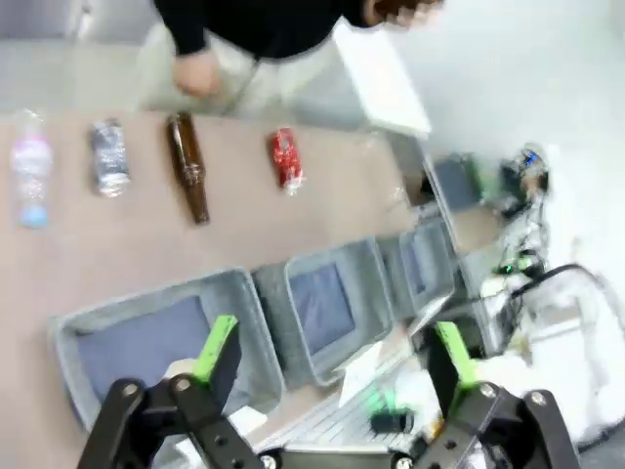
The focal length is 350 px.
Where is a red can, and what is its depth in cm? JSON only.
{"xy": [287, 163], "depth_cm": 74.0}
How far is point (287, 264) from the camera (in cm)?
56.0
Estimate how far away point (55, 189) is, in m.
0.43
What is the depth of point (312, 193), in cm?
83.5
